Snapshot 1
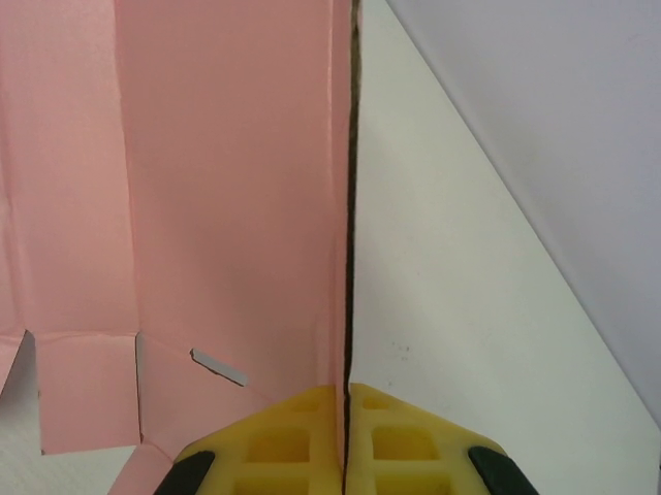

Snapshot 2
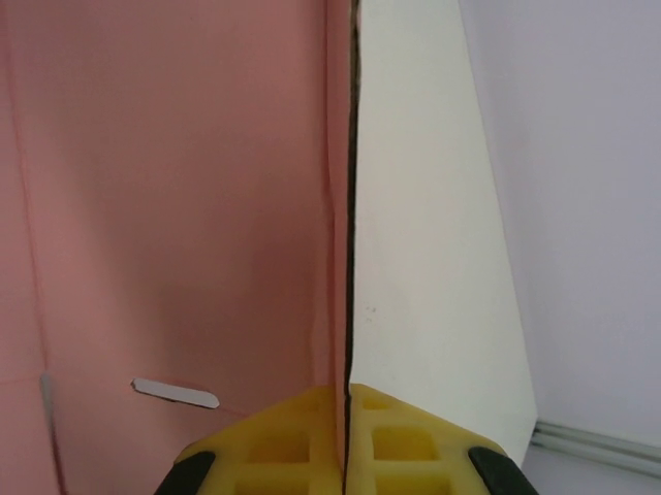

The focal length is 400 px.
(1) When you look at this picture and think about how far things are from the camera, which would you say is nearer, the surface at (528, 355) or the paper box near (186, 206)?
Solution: the paper box near (186, 206)
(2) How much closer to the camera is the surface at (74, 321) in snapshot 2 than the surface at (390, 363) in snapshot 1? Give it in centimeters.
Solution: 14.2 cm
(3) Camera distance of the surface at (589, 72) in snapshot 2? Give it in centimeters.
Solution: 37.1 cm
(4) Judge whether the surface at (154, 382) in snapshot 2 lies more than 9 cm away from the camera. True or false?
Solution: true
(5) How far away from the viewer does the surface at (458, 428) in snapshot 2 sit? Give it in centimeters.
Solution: 7.0 cm
